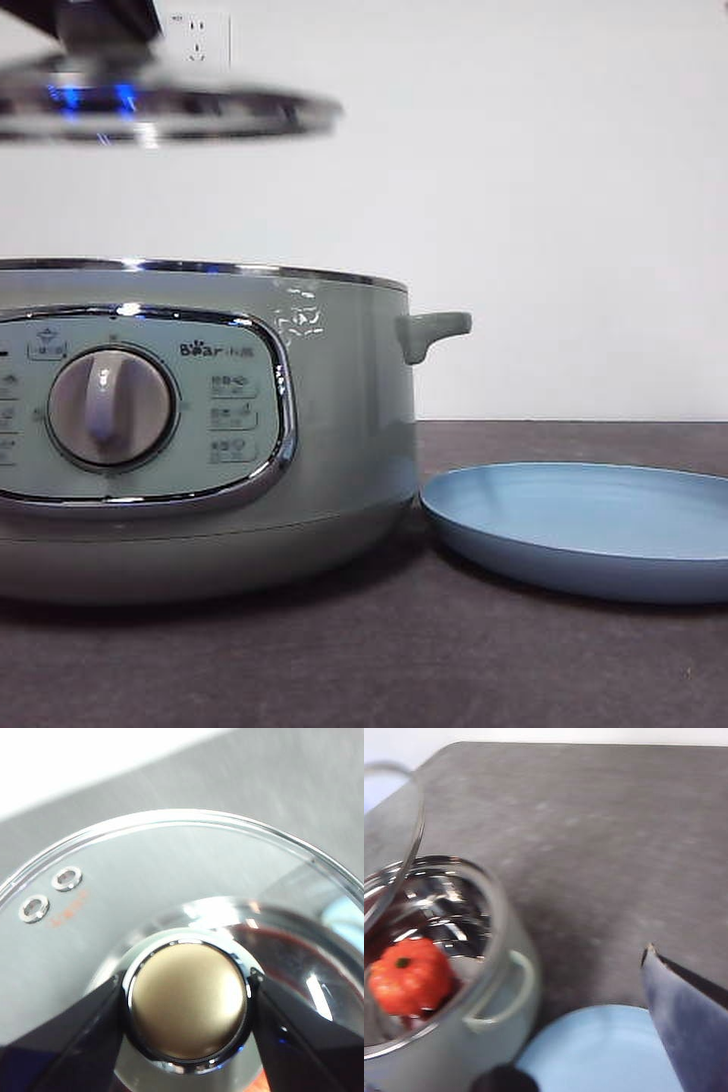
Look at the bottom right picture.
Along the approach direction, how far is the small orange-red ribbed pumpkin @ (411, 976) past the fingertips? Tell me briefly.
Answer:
22.1 cm.
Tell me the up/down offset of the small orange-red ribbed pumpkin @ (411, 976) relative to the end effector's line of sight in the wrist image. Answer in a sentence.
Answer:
It's 15.7 cm down.
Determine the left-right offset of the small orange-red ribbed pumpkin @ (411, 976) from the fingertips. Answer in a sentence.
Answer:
It comes to 8.3 cm left.
